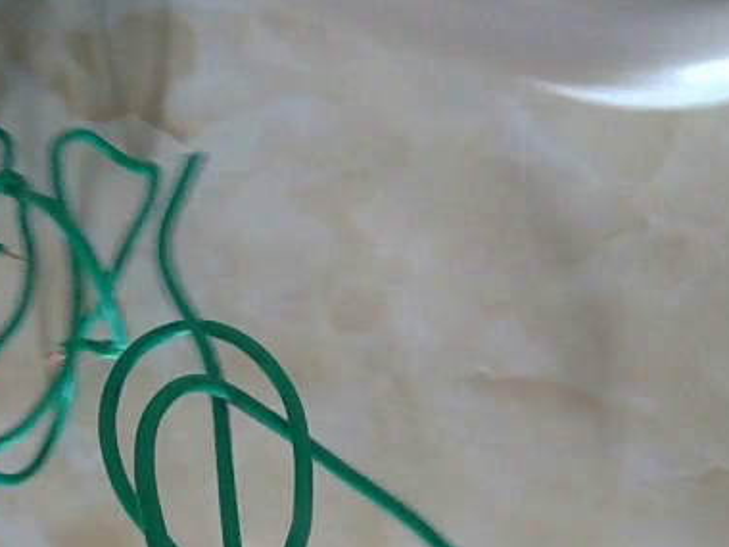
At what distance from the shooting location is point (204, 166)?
16.4 centimetres

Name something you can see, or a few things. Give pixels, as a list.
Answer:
- green cable (223, 471)

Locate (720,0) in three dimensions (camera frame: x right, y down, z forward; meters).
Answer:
(0.053, -0.041, 0.124)

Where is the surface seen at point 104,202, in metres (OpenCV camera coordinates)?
(-0.061, -0.017, 0.174)

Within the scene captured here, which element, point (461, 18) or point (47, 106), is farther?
point (47, 106)

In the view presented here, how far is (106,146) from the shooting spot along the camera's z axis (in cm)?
17.2

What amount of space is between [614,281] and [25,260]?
13.7cm

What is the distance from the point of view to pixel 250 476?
0.512ft

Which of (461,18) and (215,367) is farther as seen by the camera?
(215,367)

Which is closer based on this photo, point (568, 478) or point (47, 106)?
point (568, 478)

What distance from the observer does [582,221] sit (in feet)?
0.439

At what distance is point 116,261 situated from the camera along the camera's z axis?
0.172m

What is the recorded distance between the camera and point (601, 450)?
131 mm

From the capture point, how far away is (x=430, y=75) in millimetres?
145

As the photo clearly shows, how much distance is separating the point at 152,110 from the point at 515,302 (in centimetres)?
9.1

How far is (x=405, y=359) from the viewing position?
0.144 meters

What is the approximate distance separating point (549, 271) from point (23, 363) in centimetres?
12.9

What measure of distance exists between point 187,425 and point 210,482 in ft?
0.045
